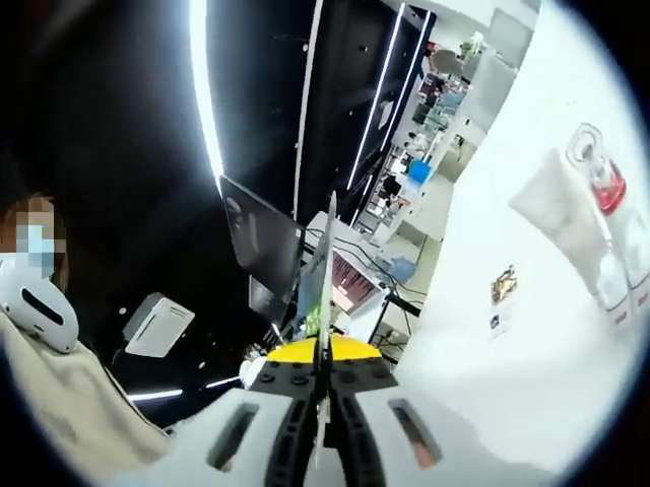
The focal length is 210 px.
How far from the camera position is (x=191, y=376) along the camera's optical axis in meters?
3.429

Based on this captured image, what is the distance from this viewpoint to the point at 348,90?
3058mm

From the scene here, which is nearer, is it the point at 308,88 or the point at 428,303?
the point at 428,303

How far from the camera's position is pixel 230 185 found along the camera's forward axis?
0.608m

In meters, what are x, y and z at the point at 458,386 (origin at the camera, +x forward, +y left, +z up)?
(0.237, -0.222, -0.236)

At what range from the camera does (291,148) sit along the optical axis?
2.933m

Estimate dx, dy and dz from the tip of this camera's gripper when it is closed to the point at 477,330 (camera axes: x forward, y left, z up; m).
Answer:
(0.160, -0.269, -0.104)

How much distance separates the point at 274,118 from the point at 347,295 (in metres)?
2.385

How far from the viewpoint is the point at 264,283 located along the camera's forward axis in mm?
1026

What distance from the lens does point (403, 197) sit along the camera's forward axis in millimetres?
2869

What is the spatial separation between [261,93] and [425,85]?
3.713m

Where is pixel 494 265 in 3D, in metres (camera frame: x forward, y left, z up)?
(0.341, -0.359, -0.048)

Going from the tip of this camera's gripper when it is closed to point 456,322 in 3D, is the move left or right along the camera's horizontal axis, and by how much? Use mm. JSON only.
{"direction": "right", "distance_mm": 279}

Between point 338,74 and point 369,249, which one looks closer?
point 338,74

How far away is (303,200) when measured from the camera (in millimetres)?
4215

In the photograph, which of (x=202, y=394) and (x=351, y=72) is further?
(x=202, y=394)

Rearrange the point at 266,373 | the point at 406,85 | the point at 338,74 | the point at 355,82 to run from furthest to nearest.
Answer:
the point at 406,85
the point at 355,82
the point at 338,74
the point at 266,373

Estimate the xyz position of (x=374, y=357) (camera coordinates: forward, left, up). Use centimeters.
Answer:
(8.5, -2.3, -5.3)

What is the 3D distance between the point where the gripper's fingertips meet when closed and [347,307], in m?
0.783

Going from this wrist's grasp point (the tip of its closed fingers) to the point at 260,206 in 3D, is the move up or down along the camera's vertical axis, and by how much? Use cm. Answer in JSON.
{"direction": "up", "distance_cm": 15.9}

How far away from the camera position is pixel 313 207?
15.535 feet

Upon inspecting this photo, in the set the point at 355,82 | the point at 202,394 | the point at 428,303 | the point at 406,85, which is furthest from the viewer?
the point at 406,85

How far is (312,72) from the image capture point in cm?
215.7

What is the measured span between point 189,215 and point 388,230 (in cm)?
316.0

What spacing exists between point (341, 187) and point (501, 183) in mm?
4929

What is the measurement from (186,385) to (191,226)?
4023 millimetres

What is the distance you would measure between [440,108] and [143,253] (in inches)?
224.19
